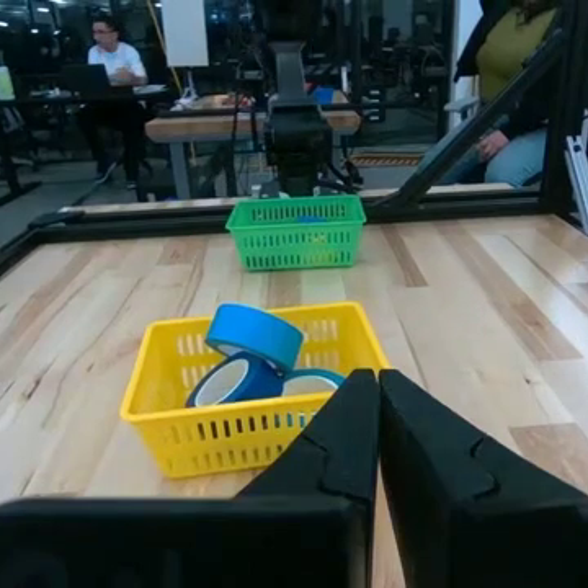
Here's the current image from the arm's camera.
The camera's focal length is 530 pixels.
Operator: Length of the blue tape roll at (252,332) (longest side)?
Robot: approximately 5.8 centimetres
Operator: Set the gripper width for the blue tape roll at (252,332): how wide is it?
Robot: approximately 2.6 centimetres
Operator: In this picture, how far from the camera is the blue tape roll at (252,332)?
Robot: approximately 32.5 centimetres
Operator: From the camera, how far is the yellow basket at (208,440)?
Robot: approximately 29.4 centimetres
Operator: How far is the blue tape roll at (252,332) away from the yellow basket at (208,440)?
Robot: approximately 6.9 centimetres
